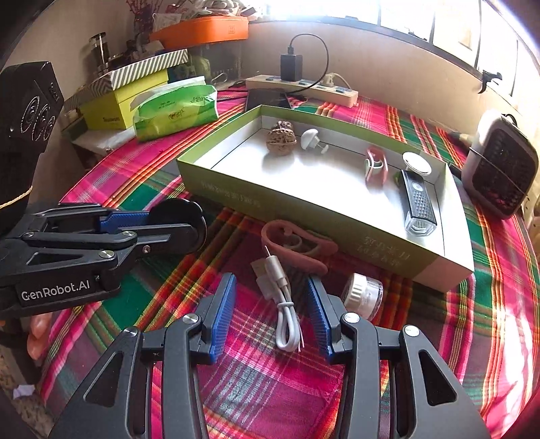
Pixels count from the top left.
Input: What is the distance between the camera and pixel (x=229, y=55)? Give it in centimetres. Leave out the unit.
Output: 43.0
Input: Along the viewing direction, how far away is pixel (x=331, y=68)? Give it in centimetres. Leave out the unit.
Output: 41.1
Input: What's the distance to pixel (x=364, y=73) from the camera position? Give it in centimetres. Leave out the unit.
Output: 38.0
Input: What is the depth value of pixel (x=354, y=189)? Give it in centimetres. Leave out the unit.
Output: 17.8
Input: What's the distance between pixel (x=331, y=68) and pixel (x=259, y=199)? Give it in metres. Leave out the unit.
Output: 0.514
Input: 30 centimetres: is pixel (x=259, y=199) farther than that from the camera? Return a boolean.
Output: False
